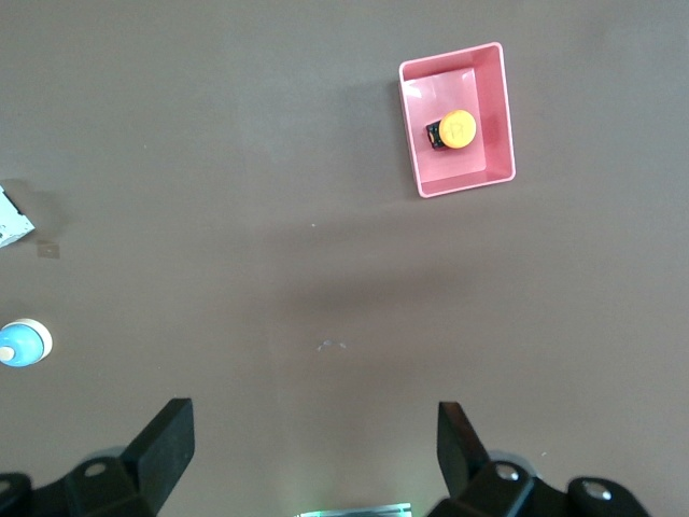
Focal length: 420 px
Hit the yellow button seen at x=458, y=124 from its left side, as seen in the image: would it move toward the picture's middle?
No.
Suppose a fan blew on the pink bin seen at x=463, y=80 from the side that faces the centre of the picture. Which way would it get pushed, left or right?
Right.
